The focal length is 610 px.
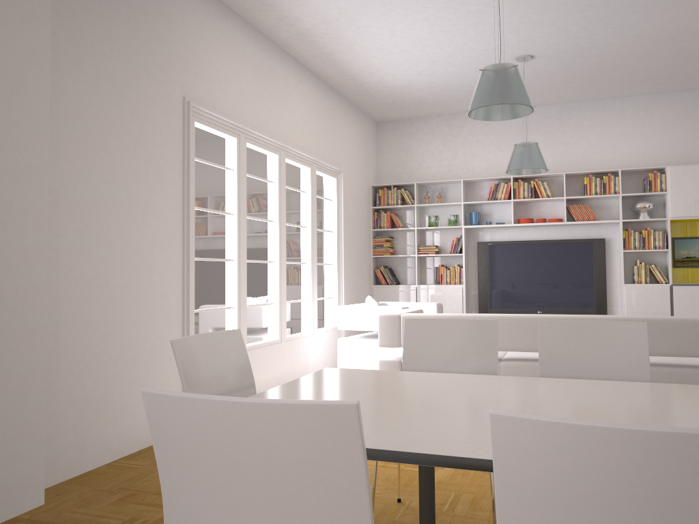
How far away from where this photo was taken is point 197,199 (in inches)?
190

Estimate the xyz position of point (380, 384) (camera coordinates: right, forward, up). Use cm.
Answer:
(12, 238, -53)

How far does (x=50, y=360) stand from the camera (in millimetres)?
3376

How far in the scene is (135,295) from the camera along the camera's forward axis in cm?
404

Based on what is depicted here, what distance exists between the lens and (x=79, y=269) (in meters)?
3.59

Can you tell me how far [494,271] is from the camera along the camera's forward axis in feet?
27.6

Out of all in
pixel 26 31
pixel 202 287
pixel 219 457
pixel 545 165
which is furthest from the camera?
pixel 545 165

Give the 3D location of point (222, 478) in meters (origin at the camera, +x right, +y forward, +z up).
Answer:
(-0.25, 1.19, -0.45)

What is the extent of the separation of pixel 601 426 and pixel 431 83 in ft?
22.8

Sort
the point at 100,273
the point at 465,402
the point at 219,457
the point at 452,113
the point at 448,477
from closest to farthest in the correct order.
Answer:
the point at 219,457 → the point at 465,402 → the point at 448,477 → the point at 100,273 → the point at 452,113

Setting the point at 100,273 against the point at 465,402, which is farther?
the point at 100,273

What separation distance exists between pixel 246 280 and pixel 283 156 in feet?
4.82

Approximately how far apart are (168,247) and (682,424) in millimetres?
3535

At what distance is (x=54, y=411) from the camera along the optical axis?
134 inches

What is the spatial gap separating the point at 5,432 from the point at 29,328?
0.50m

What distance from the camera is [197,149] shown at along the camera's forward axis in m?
4.85

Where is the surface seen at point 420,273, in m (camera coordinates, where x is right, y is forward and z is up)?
(1.02, 8.74, -0.36)

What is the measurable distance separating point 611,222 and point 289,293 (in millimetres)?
4289

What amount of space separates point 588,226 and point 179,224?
570cm

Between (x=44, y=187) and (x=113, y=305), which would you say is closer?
(x=44, y=187)

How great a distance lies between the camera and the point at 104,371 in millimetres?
3757

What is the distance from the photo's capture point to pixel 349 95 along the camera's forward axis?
7.88 meters

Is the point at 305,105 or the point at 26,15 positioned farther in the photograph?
the point at 305,105
